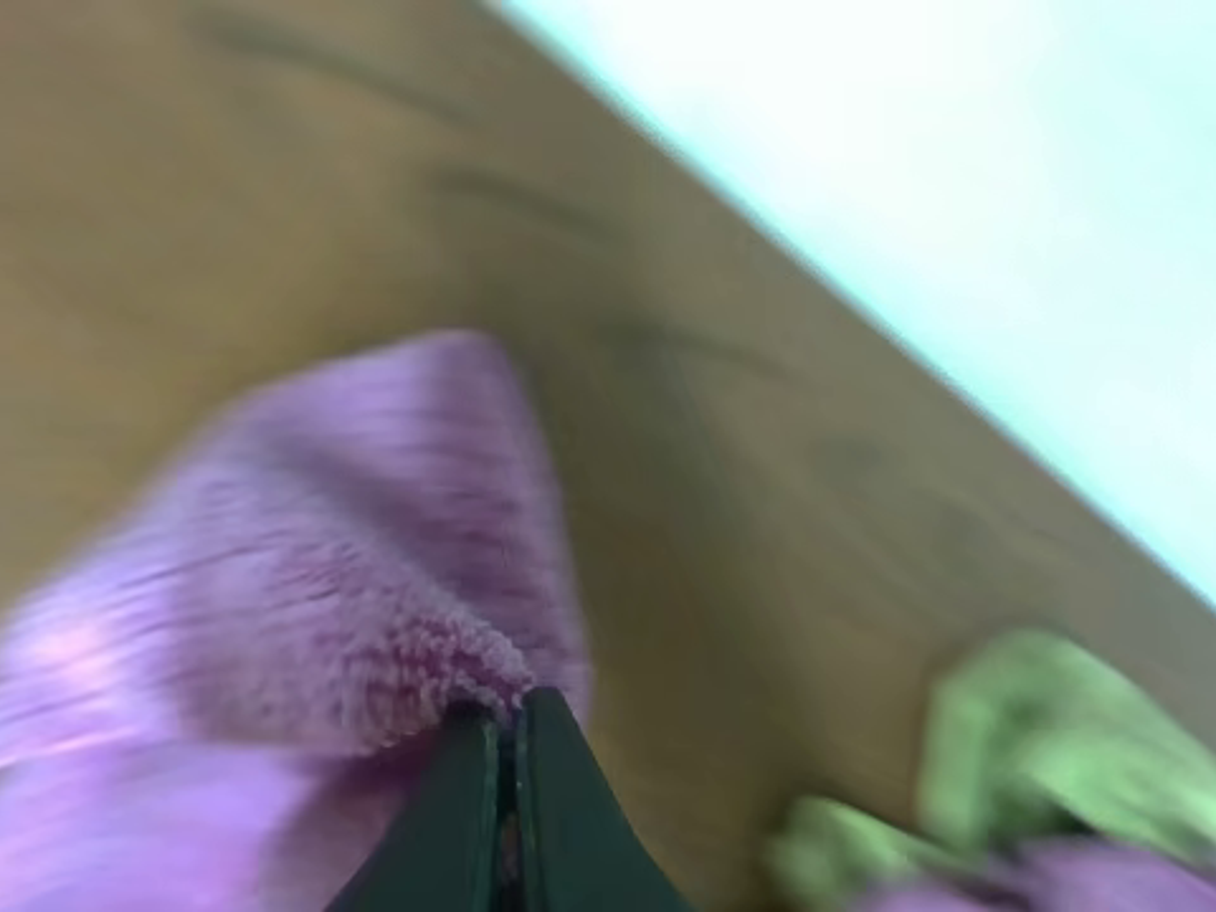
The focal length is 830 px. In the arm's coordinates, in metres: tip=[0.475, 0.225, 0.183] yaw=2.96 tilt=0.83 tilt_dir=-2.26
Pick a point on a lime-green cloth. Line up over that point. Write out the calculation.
Lime-green cloth: pixel (1055, 751)
Spot straight below the gripper: (210, 702)
Error right in the picture ≈ 0.369 m
Error up in the picture ≈ -0.023 m
Picture right, in the arm's axes = (cos(yaw), sin(yaw)) = (cos(2.96), sin(2.96)) = (-0.984, 0.181)
Picture up, in the arm's axes = (-sin(yaw), cos(yaw)) = (-0.181, -0.984)
Move = error right × picture right + error up × picture up = 0.369 × (-0.984, 0.181) + (-0.023) × (-0.181, -0.984) = (-0.359, 0.089) m
New position = tip + move = (0.475, 0.225) + (-0.359, 0.089) = (0.116, 0.314) m
Length of the move = √((-0.359)² + 0.089²) = 0.370 m
Lined up to begin with (within 0.02 m)? 0.370 ≥ 0.02, so no
